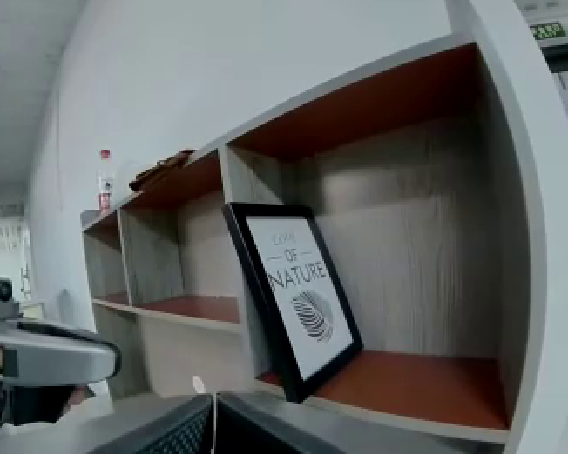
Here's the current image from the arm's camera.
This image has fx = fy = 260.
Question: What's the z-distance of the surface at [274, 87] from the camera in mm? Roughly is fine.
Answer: approx. 407 millimetres

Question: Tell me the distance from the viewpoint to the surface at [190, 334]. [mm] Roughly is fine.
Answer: approx. 550 millimetres

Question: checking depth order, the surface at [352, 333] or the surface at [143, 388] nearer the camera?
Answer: the surface at [352, 333]

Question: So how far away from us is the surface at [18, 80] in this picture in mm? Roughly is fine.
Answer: approx. 1432 millimetres

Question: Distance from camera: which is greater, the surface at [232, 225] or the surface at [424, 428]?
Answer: the surface at [232, 225]

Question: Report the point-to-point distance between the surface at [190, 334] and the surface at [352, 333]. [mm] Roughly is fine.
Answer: approx. 394 millimetres

